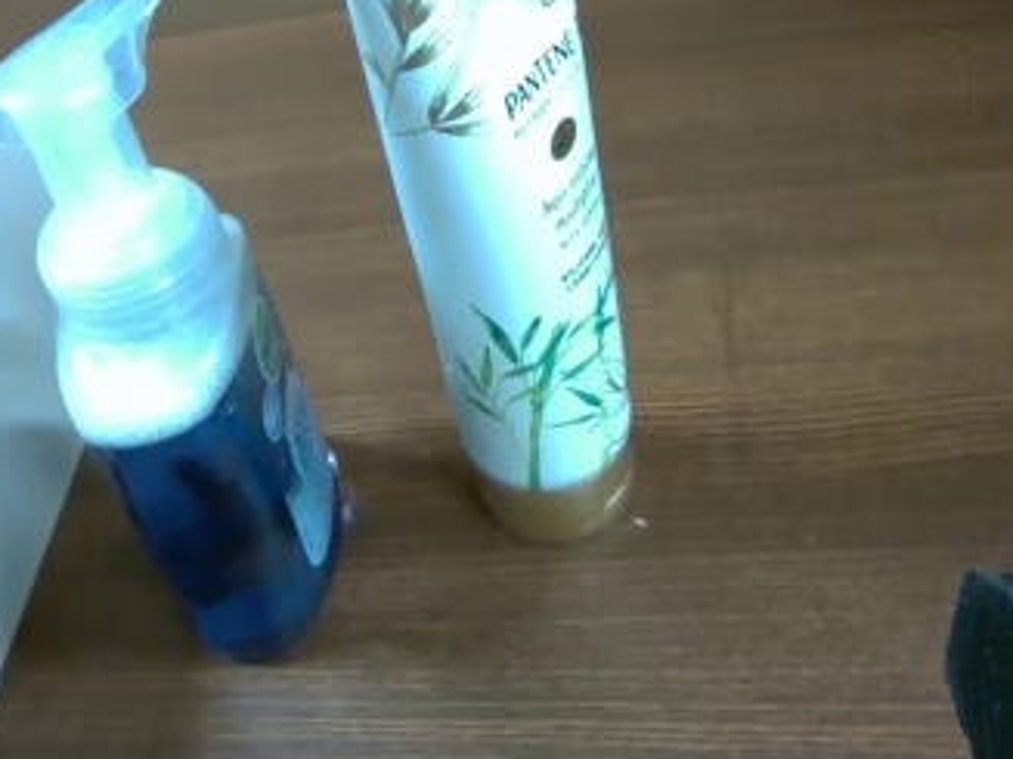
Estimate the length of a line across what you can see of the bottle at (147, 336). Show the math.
Actual size ≈ 4.9 cm
Edges: (59, 370), (265, 292)
Size in pixels = √((265 − 59)² + (370 − 292)²) = 220 px
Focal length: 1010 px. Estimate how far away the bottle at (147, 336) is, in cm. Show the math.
Distance = focal length × actual size ÷ size in pixels = 1010 × 4.9 ÷ 220 = 22.5 cm
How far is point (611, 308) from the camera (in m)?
0.258
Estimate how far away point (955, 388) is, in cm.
31.6
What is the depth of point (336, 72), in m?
0.561
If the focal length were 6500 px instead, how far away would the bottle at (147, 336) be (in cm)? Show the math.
Distance = focal length × actual size ÷ size in pixels = 6500 × 4.9 ÷ 220 = 144.8 cm
